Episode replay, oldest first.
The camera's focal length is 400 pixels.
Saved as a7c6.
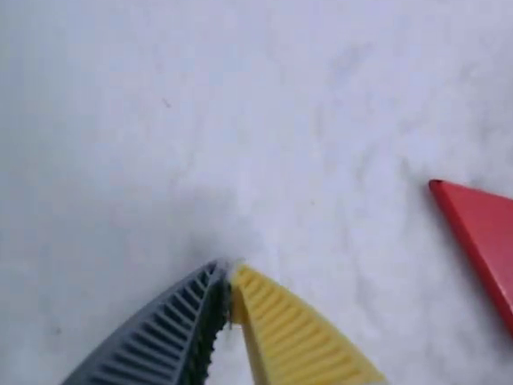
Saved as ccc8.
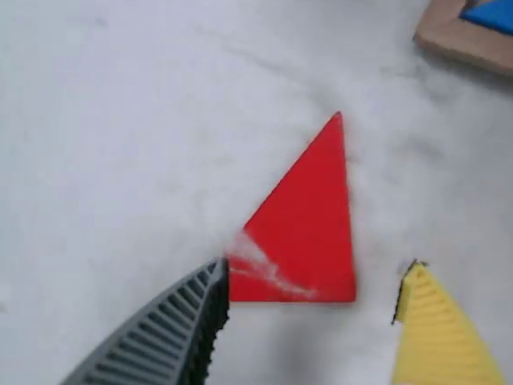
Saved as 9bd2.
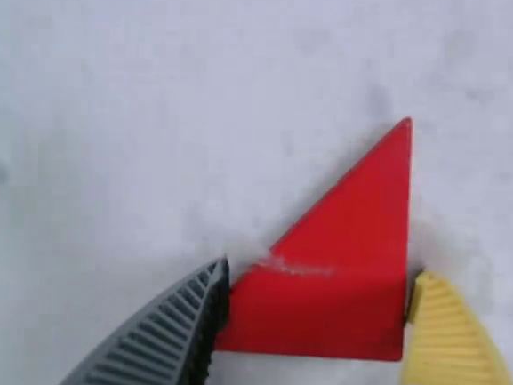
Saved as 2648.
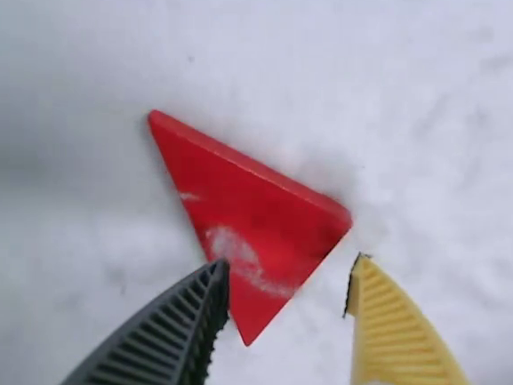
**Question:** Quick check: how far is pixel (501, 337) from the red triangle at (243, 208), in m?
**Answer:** 0.123

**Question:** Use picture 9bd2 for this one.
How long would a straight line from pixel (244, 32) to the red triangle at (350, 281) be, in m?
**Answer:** 0.078

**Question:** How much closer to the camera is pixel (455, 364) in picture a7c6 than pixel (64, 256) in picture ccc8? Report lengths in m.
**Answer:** 0.051

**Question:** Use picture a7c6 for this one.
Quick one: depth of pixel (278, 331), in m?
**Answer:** 0.096

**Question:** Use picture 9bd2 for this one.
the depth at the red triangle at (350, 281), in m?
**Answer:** 0.117

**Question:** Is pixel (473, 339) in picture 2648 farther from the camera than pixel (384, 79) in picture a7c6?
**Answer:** yes

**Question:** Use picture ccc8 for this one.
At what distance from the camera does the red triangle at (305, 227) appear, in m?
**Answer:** 0.149

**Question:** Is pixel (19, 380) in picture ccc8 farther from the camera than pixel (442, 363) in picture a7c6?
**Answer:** yes

